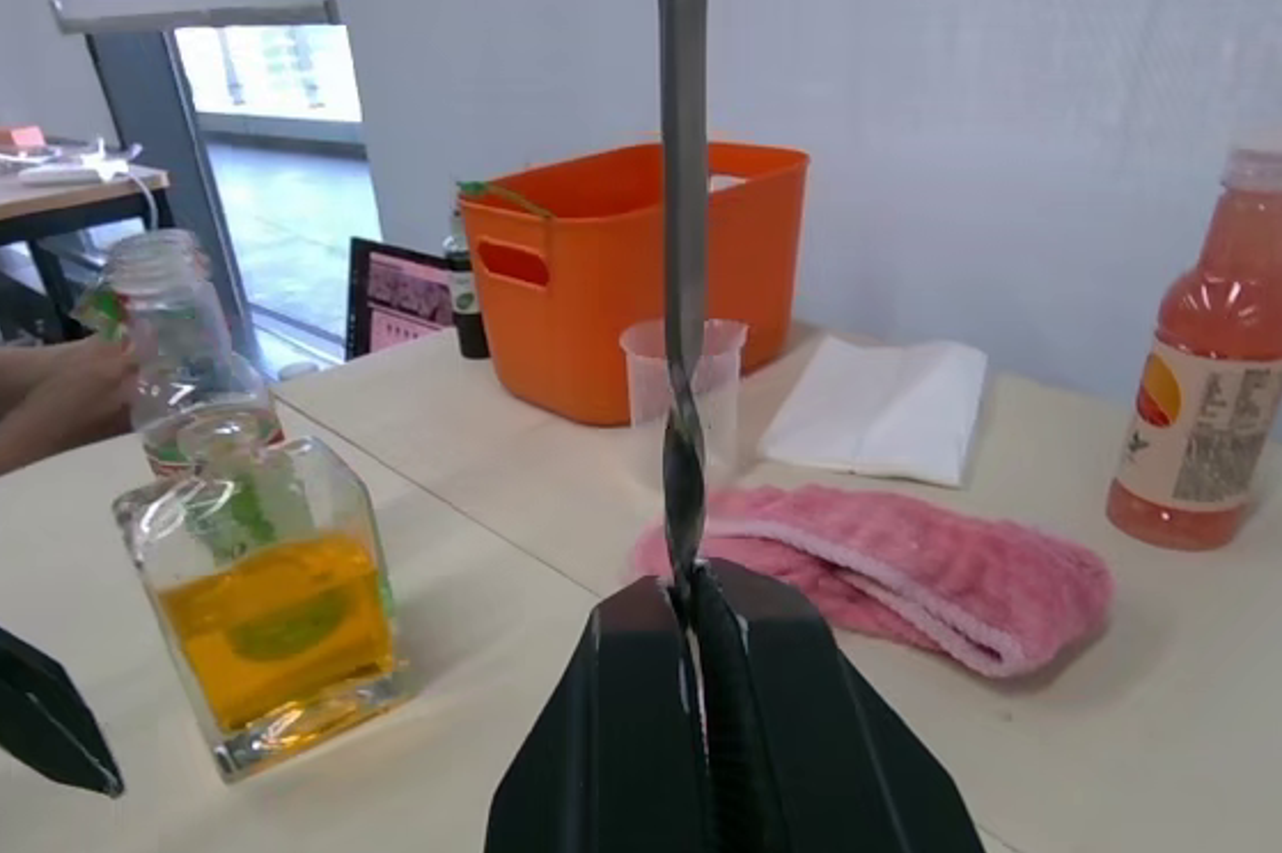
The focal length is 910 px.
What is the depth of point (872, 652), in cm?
41.6
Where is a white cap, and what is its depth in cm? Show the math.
Pixel: (1278, 159)
Edges: (1277, 131), (1277, 191)
Size in pixels = 191 - 131 = 60 px
Actual size ≈ 2.7 cm
Distance from the camera = focal length * actual size / size in pixels = 910 * 2.7 / 60 = 41.0 cm
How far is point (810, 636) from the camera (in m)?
0.075
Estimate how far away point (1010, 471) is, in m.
0.551
